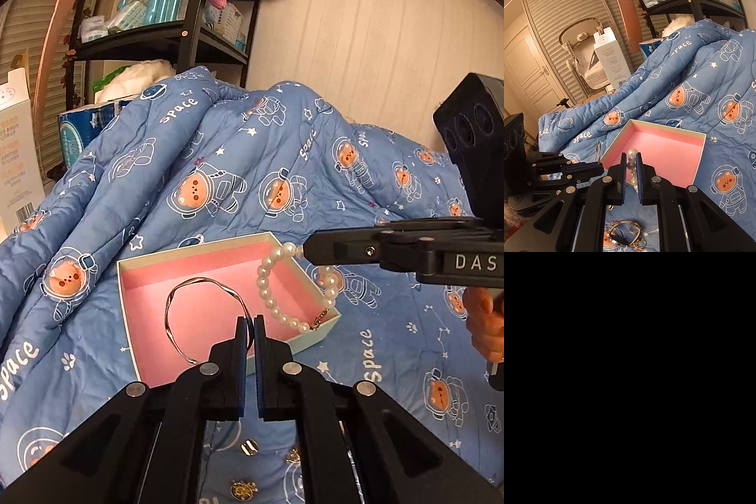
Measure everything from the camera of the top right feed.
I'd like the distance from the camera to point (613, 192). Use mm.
70 mm
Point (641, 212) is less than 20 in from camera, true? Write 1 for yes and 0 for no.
1
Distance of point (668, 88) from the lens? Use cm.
31.9 cm
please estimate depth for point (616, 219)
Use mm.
191 mm
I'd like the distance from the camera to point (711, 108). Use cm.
23.8 cm
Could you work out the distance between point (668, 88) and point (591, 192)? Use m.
0.323 m
